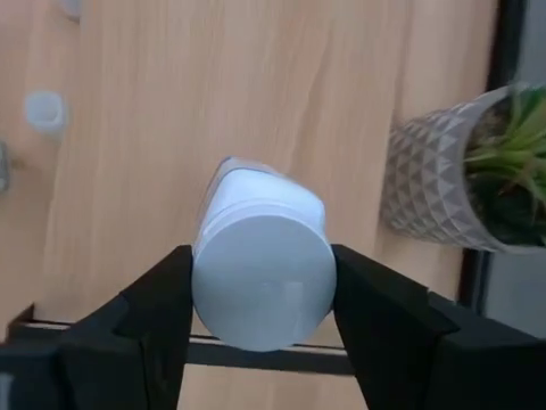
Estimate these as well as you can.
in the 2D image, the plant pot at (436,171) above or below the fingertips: above
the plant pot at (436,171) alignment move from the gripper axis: right: 6.1 in, down: 0.8 in
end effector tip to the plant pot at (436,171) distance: 9.6 in
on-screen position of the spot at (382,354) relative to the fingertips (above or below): below
